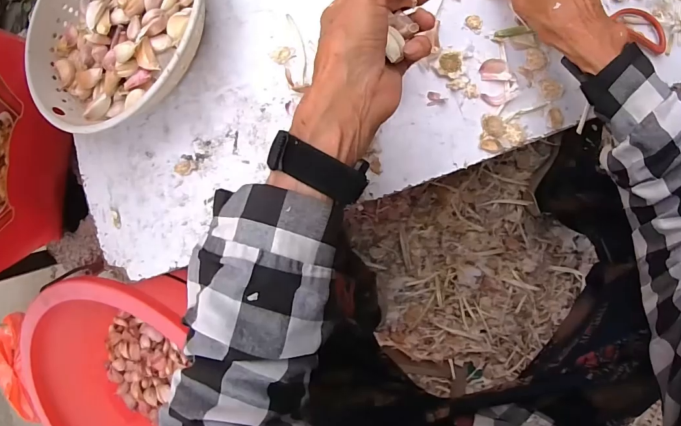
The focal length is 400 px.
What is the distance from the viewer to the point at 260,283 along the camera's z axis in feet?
0.699

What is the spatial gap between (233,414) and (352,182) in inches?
6.08

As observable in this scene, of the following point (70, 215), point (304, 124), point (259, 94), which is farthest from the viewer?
point (70, 215)

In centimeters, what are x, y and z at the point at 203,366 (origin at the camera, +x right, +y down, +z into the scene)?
(-8.1, 8.9, 21.1)

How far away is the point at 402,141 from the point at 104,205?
306 millimetres

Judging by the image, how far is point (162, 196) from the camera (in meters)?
0.359

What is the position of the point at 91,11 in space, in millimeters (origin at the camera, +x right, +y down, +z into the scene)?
(-247, -173, 289)

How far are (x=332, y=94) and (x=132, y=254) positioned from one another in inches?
10.80

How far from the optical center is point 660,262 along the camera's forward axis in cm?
23.5

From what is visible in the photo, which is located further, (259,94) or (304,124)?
(259,94)

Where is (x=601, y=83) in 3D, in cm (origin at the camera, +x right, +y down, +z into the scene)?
(18.2, -8.8, 22.7)

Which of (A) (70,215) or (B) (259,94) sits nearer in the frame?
(B) (259,94)

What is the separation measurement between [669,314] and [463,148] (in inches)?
9.14

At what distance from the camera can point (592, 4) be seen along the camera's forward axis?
22.9cm

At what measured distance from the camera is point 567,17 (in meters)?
0.236

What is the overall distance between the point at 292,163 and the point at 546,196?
497 millimetres

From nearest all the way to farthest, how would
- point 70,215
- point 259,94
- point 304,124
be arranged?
1. point 304,124
2. point 259,94
3. point 70,215

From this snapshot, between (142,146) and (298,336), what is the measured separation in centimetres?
25.2

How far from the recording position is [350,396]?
32.9 cm

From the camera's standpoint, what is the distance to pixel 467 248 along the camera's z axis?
2.116ft

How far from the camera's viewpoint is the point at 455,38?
0.336m

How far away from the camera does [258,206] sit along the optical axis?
227mm
